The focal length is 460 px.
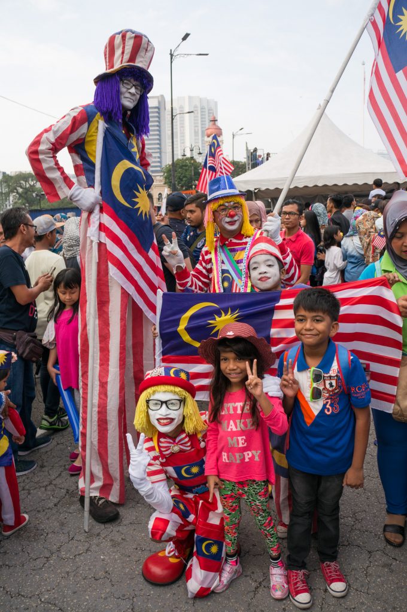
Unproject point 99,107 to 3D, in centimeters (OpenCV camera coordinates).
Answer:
(-70, -133, 311)

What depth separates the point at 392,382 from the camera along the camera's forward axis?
255cm

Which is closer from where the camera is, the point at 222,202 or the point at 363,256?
the point at 222,202

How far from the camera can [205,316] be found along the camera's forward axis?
9.54ft

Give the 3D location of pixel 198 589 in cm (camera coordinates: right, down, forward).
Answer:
(-3, 143, 233)

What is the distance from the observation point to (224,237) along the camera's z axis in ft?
10.7

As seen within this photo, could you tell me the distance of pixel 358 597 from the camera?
230 cm

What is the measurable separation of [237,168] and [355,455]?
63.7 meters

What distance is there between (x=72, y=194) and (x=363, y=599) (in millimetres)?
2803

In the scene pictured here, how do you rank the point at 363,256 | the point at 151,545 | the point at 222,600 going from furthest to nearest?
the point at 363,256, the point at 151,545, the point at 222,600

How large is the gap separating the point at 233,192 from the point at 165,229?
3.92 feet

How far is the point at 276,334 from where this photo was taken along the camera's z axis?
2.83 metres

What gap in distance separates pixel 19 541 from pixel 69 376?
1187 mm

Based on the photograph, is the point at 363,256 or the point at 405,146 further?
the point at 363,256

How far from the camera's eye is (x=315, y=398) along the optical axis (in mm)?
2312

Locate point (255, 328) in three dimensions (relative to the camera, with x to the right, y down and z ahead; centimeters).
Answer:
(32, 14, 287)

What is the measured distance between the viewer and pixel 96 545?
110 inches

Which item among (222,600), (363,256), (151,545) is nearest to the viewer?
(222,600)

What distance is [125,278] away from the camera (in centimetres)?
311

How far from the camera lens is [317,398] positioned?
2.31 meters

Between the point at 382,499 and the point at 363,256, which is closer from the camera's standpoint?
the point at 382,499

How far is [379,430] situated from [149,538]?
1.54 m

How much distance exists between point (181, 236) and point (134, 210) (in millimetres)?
2179
